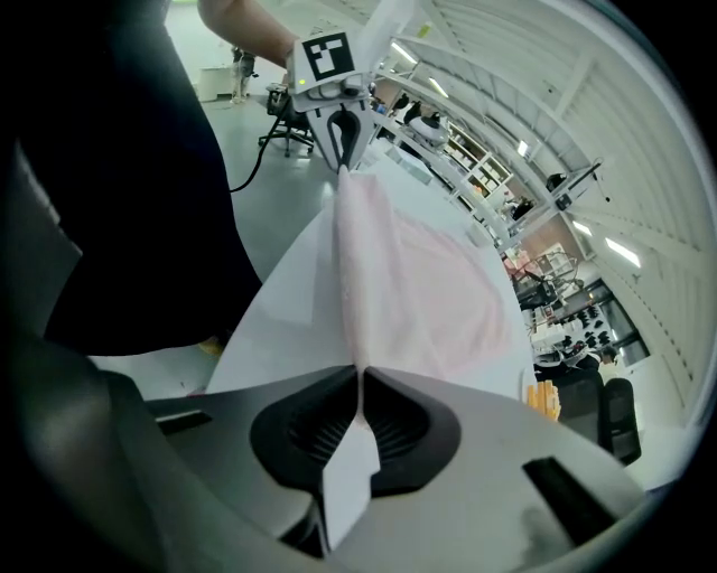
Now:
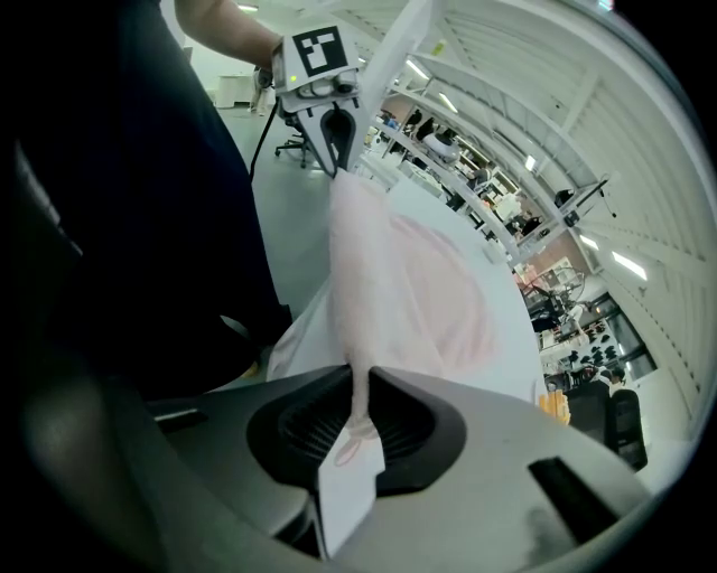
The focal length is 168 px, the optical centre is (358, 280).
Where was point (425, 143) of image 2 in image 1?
[411, 127]
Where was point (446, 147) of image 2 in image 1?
[433, 130]
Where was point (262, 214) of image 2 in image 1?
[246, 207]
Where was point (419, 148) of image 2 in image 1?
[405, 132]
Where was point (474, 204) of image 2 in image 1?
[464, 189]
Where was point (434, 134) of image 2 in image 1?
[420, 118]
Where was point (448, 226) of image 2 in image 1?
[428, 208]
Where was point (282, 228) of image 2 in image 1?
[267, 220]
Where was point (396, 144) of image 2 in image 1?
[383, 130]
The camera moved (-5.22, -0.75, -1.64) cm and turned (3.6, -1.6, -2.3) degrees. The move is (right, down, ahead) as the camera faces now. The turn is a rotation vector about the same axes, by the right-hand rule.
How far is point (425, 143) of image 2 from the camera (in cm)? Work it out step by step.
Match in image 1: (411, 127)
Lens distortion: too large to triangulate
Estimated depth ≈ 118.4 cm
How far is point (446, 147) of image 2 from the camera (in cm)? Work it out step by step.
Match in image 1: (433, 130)
Lens distortion: too large to triangulate
Estimated depth ≈ 113.5 cm
